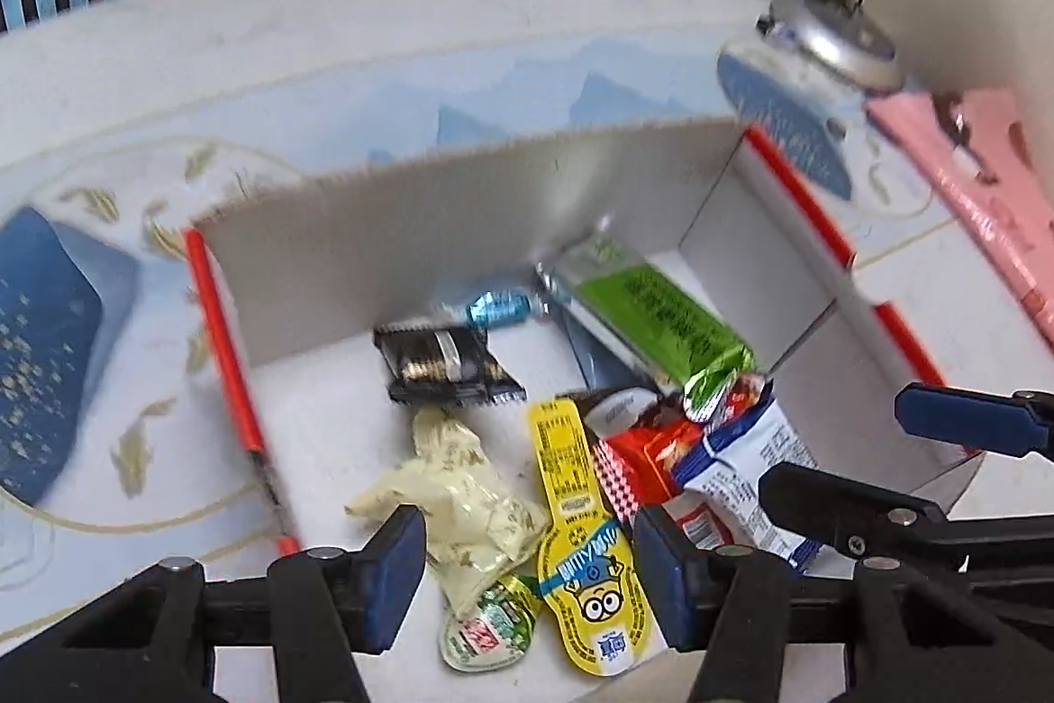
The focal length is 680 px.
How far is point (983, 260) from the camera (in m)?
0.52
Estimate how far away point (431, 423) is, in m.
0.29
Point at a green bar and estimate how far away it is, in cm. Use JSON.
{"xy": [651, 318], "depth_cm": 31.4}
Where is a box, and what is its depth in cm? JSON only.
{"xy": [503, 183], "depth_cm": 28.9}
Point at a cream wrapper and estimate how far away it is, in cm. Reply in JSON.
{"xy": [462, 512], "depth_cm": 25.3}
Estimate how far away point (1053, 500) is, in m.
0.40
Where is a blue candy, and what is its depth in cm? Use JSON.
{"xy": [498, 306], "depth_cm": 34.5}
